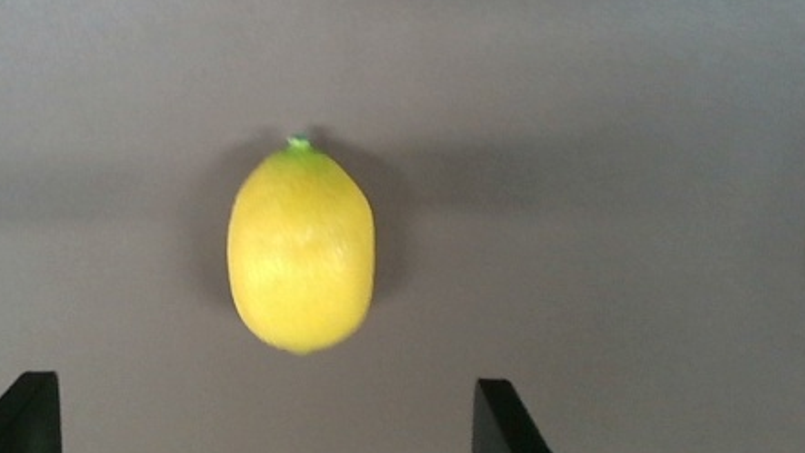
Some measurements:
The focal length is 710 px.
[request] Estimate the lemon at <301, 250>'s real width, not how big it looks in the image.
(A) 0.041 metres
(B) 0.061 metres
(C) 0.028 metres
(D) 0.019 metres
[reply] B
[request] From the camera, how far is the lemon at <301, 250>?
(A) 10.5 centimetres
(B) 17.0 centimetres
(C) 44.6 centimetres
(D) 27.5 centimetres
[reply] D
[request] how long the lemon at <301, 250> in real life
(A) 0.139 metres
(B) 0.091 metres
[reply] B
